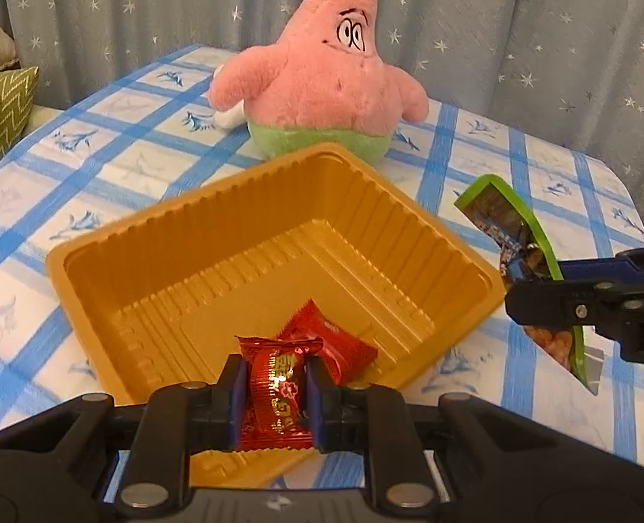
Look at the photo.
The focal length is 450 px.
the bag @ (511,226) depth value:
18.5 centimetres.
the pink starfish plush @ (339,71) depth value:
40.1 centimetres.
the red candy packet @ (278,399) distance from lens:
13.8 centimetres.
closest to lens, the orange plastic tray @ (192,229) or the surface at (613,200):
The orange plastic tray @ (192,229).
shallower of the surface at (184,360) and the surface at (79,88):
The surface at (184,360).
